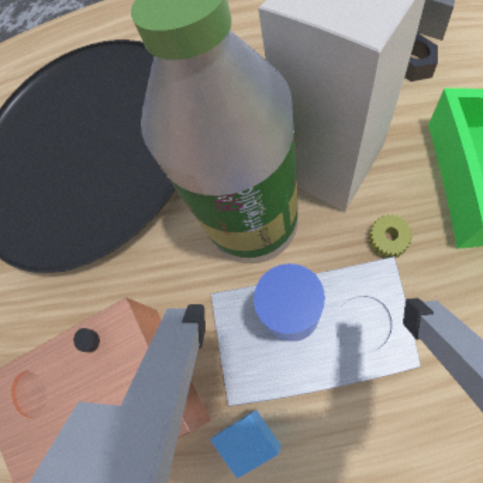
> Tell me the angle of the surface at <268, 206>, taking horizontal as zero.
90 deg
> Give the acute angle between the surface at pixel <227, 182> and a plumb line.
0 deg
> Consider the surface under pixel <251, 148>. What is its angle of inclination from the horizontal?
63 deg
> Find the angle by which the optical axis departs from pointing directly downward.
20 deg
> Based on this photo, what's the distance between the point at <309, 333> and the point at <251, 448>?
3 inches
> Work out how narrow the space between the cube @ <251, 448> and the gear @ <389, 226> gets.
5 inches
